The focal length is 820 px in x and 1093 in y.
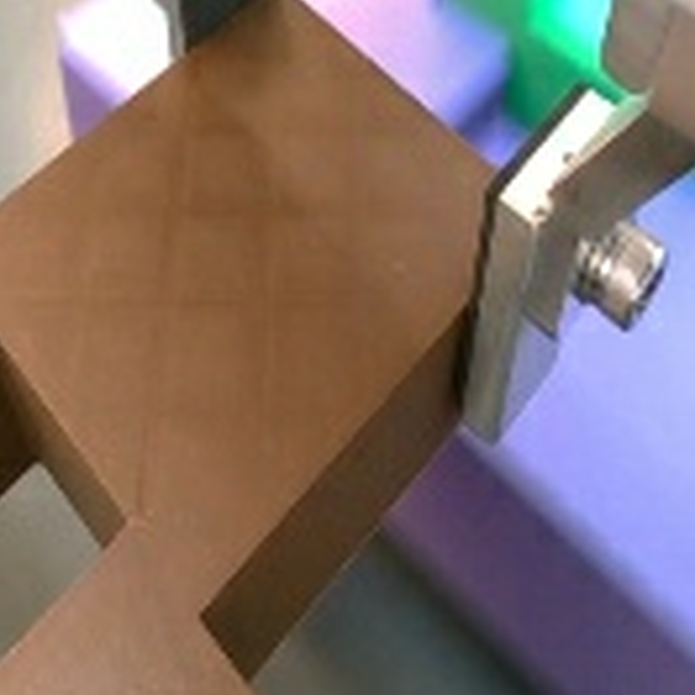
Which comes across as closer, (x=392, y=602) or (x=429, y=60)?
(x=392, y=602)

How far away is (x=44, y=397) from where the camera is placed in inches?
4.60

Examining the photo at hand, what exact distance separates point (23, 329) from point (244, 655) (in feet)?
0.163

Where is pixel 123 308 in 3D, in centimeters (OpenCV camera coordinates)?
(-3.5, -0.5, 12.6)

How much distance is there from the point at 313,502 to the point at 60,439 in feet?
0.125

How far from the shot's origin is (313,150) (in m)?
0.145

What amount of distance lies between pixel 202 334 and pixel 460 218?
46mm

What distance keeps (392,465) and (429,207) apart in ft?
0.109

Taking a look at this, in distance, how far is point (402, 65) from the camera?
0.251 metres

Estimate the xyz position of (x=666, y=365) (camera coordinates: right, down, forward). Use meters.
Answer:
(0.077, 0.004, 0.203)

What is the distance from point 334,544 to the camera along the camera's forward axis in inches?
5.11

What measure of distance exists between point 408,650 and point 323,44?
4.77 inches

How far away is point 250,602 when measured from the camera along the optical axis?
0.114m

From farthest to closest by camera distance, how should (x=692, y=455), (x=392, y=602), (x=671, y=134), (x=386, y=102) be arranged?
(x=392, y=602) > (x=692, y=455) > (x=386, y=102) > (x=671, y=134)

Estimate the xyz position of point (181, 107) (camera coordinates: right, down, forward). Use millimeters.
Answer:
(-29, -32, 147)

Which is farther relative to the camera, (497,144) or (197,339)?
(497,144)

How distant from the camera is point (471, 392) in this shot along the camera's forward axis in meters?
0.141

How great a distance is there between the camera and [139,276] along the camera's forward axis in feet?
0.424

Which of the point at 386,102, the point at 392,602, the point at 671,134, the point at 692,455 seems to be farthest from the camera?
the point at 392,602

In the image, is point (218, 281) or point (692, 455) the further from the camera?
point (692, 455)

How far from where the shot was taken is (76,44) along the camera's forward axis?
0.239 m

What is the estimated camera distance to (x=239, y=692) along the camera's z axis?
97 mm

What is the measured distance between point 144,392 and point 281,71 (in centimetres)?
5.7
